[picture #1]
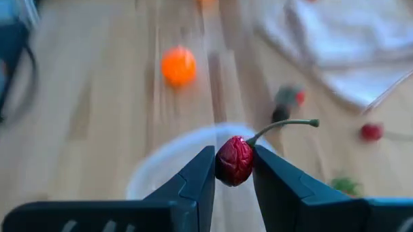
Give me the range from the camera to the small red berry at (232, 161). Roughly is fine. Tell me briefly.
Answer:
About 10 centimeters from the camera.
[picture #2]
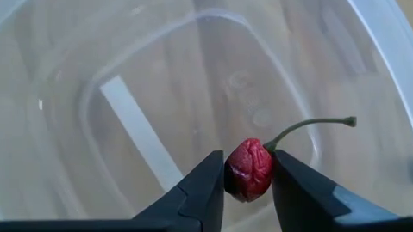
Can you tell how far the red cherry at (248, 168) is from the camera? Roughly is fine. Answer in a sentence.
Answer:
The camera is 10 centimeters from the red cherry at (248, 168).
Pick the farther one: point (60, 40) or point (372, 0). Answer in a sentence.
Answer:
Point (60, 40) is the more distant one.
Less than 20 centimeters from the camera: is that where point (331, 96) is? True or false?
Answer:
true
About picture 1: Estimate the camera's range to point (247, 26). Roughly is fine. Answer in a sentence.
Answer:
I'd estimate 38 centimeters.
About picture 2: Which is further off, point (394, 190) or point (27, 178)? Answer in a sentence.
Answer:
Point (27, 178) is the more distant one.
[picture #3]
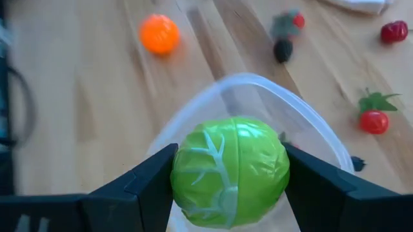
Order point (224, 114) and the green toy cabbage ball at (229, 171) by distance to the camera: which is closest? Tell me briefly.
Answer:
Going with the green toy cabbage ball at (229, 171).
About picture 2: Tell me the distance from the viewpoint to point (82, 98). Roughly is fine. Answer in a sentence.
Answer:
It's 15 centimeters away.
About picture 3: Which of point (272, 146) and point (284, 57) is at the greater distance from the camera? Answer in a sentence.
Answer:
The more distant is point (284, 57).
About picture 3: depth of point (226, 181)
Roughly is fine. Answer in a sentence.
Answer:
It's roughly 8 centimeters from the lens.
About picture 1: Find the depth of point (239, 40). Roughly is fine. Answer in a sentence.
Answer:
It's 37 centimeters away.
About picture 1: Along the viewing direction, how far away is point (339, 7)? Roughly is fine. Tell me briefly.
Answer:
Approximately 39 centimeters.
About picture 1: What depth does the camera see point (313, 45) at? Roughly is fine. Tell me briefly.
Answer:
34 centimeters from the camera.
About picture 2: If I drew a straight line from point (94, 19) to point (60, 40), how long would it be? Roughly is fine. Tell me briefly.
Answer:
Best guess: 2 centimeters.
